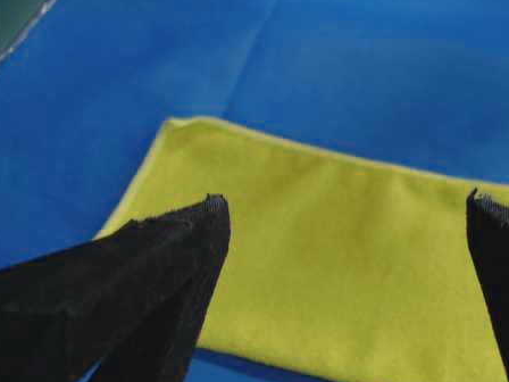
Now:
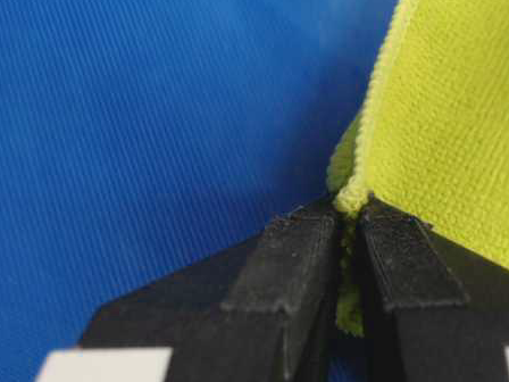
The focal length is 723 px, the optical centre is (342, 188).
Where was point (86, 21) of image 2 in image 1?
out of view
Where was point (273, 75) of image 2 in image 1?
[49, 222]
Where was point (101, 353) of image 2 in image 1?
out of view
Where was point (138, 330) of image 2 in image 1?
on the gripper
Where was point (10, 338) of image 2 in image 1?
out of view
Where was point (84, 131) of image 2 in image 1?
out of view
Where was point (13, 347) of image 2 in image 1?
out of view
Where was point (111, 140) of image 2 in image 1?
out of view
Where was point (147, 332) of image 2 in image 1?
on the gripper
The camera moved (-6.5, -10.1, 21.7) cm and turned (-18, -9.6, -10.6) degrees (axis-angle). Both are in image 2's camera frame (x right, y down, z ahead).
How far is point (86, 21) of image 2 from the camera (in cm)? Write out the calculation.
Match in image 1: out of view, so can't triangulate
Estimated depth ≈ 18.2 cm
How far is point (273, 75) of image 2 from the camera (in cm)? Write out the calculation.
Match in image 1: (49, 222)
Lens distortion: small
With the camera's turn undone = (49, 222) rotated by (18, 9.6, 10.6) degrees = (192, -49)
Disparity in y = -49 - 75 = -124 px
Pixels from centre = -49 - 188 = -237 px
Depth = (focal length · move down - pixels from centre · move ahead) / disparity = (723 · (-10.1) - (-237) · 21.7) / (-124) = (-7302.3 - (-5142.9)) / (-124) = -2159.4 / (-124) = 17.4 cm
